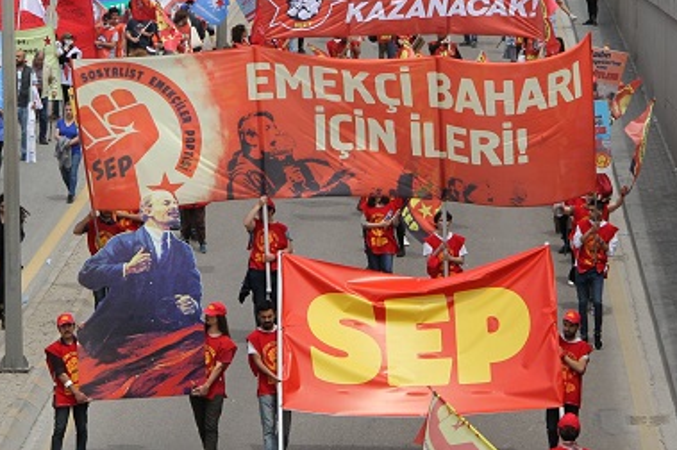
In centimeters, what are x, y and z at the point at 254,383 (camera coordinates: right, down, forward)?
(-78, 148, 1973)

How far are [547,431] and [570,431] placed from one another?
3.87m

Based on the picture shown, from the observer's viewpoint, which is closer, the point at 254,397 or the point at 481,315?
the point at 481,315

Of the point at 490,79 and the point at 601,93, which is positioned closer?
the point at 490,79

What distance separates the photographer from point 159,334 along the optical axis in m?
16.8

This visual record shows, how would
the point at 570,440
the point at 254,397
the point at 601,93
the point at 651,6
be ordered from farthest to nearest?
1. the point at 651,6
2. the point at 601,93
3. the point at 254,397
4. the point at 570,440

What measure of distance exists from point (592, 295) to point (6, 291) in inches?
221

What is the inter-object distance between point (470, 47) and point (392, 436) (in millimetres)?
23399

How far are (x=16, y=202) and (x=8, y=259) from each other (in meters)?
0.62

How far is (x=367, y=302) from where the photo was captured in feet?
53.8

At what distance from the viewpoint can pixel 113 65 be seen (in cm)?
1827

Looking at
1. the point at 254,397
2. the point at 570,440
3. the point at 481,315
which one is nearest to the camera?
the point at 570,440

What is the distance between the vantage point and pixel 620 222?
26375mm

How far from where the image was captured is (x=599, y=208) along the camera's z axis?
814 inches

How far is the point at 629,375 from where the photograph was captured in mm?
19833

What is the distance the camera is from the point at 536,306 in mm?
16260

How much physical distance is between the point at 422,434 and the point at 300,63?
12.1ft

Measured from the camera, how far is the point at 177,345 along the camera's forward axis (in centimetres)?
1679

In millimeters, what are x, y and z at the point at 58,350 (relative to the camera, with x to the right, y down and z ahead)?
(-2188, 983, 16437)

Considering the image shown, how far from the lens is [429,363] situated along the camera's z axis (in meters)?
16.3

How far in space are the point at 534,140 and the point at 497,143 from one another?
1.06 ft

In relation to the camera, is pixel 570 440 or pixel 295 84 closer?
pixel 570 440

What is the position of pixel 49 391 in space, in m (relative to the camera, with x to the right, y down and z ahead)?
(-2.63, 1.52, 19.19)
